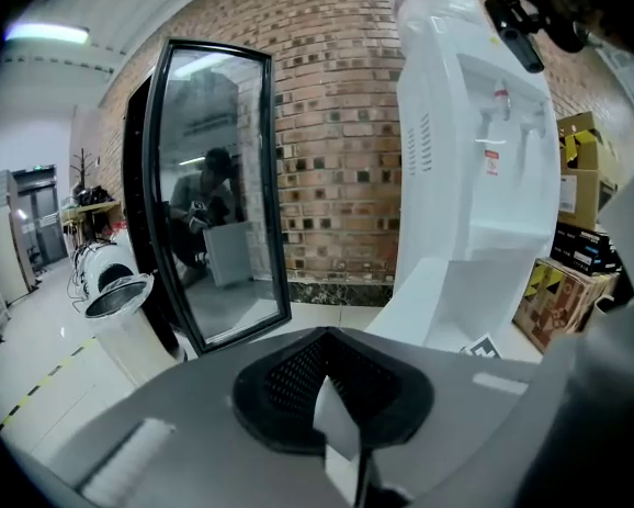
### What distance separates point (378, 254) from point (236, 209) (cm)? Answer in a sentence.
It comes to 55.2 centimetres.

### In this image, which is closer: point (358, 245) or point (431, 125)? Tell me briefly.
Looks like point (431, 125).

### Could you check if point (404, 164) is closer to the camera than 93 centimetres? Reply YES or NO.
YES

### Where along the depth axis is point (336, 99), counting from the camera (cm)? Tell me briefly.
About 47.9 centimetres.

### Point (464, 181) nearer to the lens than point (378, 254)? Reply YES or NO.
YES

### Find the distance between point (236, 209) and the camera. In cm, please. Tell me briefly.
47.9 centimetres.

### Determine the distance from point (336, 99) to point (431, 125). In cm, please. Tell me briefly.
About 46.5 centimetres, straight-line.

